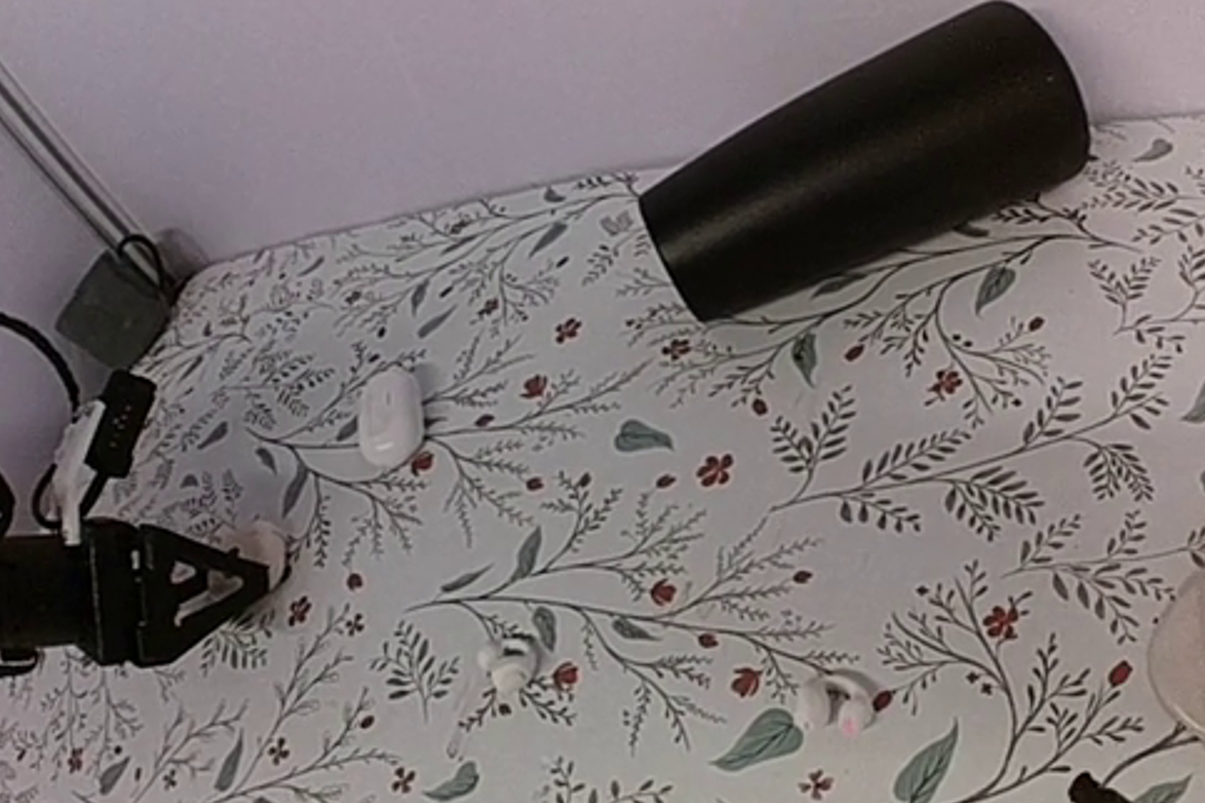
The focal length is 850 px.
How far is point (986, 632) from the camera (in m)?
0.286
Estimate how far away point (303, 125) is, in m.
0.571
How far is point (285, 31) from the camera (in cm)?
50.0
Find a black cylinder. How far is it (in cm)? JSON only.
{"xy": [951, 128], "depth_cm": 35.1}
